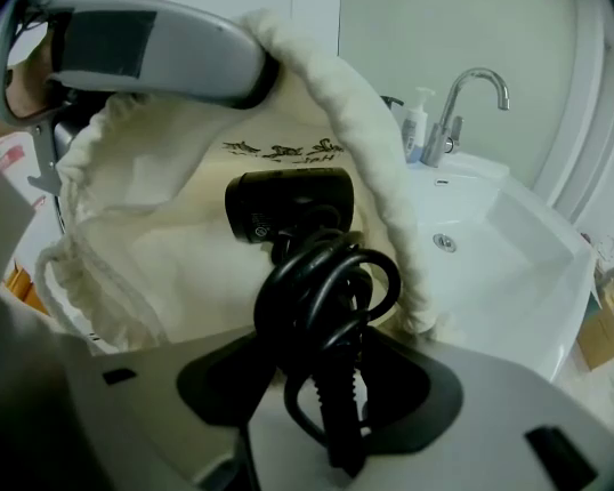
1. Let me know the depth of the spot at pixel x=385, y=97. Give it in centimeters. No need to be exact.
25cm.
2. Let me know the depth of the spot at pixel x=411, y=109. Give it in centimeters. No need to be exact.
27cm.
3. Let me know the depth of the spot at pixel x=473, y=201. Give it in centimeters. No need to be exact.
38cm.
4. Let me know the depth of the spot at pixel x=422, y=136. Give it in centimeters. No need to be exact.
29cm.
5. Let me know the depth of the spot at pixel x=427, y=113. Give it in centimeters. No need to be exact.
28cm.
6. Let me know the depth of the spot at pixel x=410, y=120. Give it in centimeters. No need to be exact.
28cm.
7. How much distance separates the camera from the spot at pixel x=403, y=109 (centimeters)? No need to be exact.
27cm.
8. Report the point-to-point distance between the spot at pixel x=403, y=109 and the spot at pixel x=427, y=113. Give it in centimeters. No need to be exact.
8cm.
